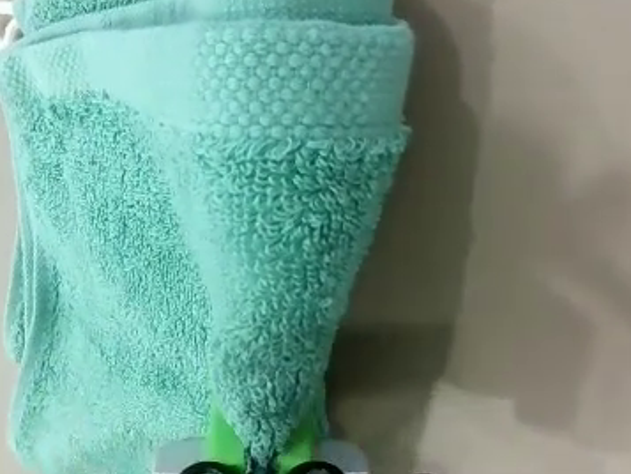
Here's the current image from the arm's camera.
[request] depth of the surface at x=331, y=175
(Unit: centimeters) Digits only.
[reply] 11.2
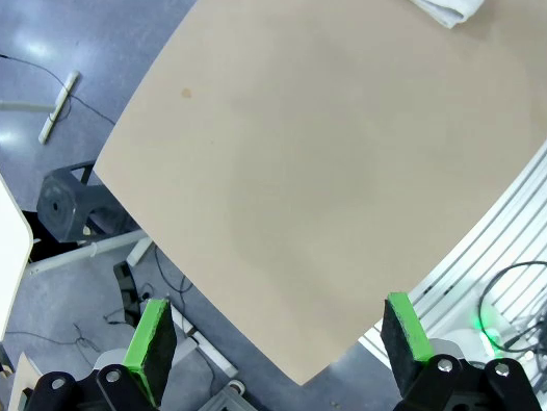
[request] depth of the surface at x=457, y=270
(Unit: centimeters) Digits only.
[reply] 64.3
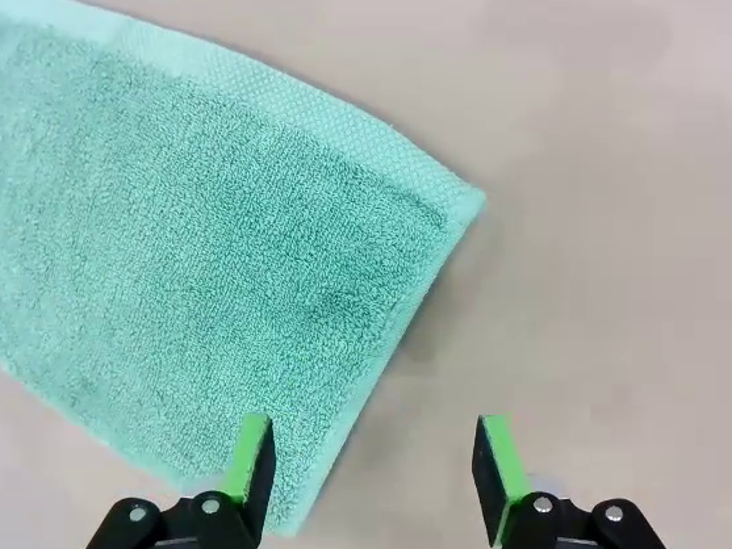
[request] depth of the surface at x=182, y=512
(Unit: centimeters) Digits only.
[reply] 9.0
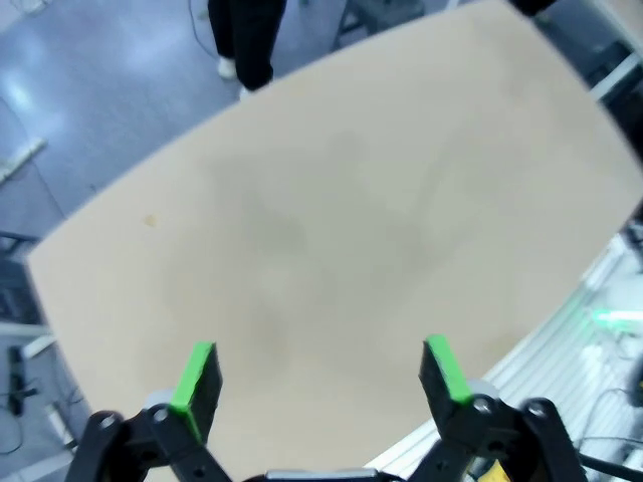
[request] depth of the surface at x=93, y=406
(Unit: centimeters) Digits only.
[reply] 47.2
